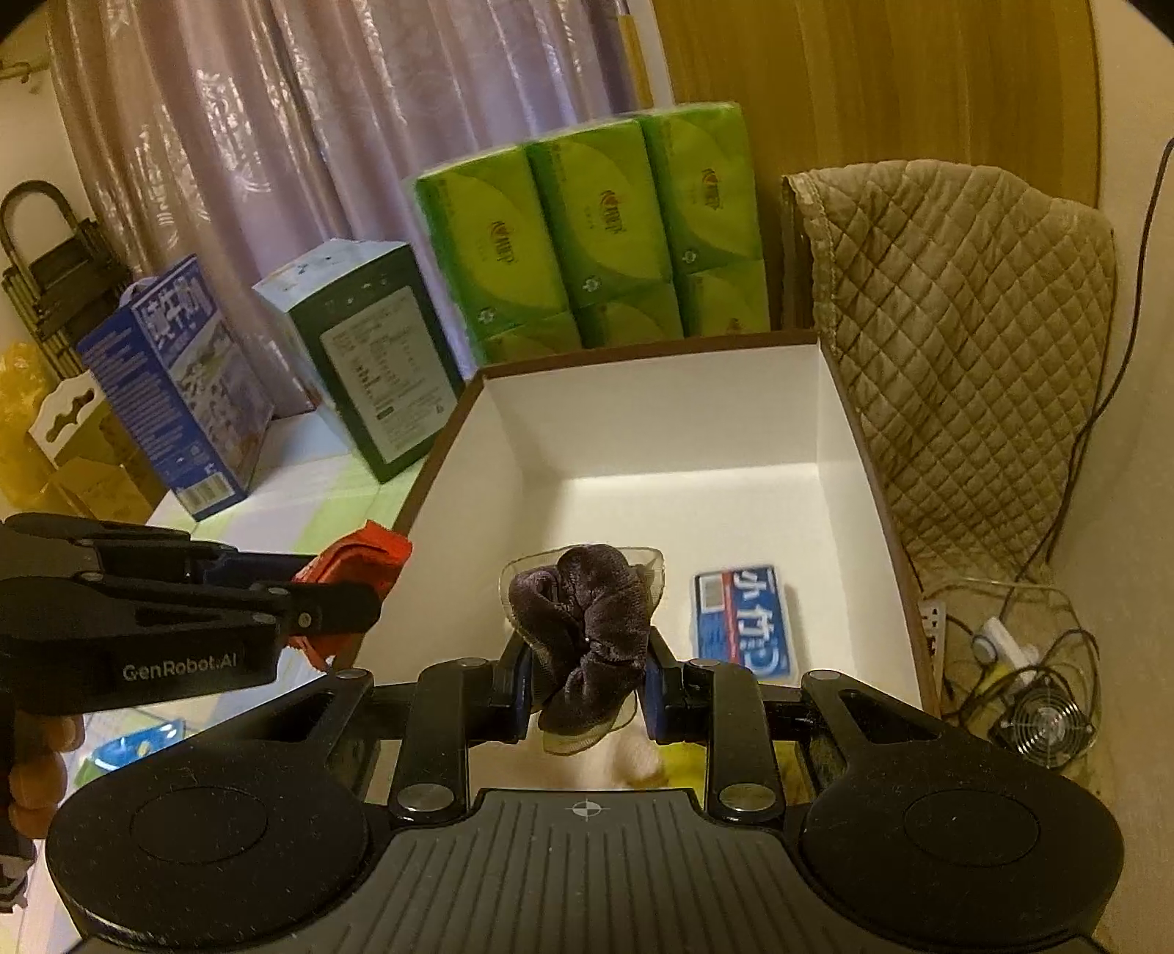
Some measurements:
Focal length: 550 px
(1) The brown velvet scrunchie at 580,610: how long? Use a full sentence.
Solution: Lengthwise, the brown velvet scrunchie at 580,610 comes in at around 4.2 centimetres.
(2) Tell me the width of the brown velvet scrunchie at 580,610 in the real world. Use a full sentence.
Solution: From the image, the width of the brown velvet scrunchie at 580,610 is estimated at 2.8 centimetres.
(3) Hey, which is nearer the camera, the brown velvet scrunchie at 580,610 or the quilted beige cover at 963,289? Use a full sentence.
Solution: Of the quilted beige cover at 963,289 and the brown velvet scrunchie at 580,610, the one nearer the lens is the brown velvet scrunchie.
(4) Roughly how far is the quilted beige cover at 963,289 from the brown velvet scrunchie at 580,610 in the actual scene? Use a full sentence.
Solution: The vector from the quilted beige cover at 963,289 to the brown velvet scrunchie at 580,610 has a length of 53.3 centimetres.
